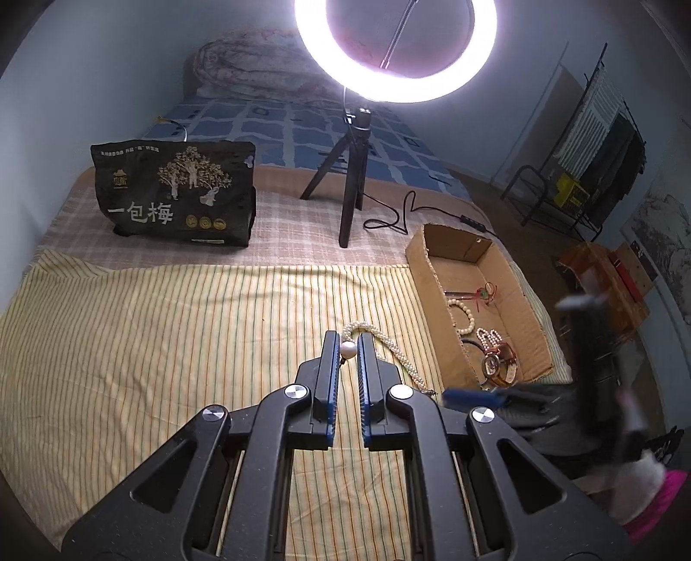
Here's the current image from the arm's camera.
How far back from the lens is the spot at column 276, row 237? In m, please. 0.377 m
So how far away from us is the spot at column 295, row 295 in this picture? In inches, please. 12.4 in
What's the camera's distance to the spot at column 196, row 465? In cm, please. 4.3 cm
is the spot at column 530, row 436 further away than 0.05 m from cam yes
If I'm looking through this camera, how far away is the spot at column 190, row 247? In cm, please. 31.6 cm
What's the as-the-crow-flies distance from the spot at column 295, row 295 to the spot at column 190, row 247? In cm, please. 16.2 cm
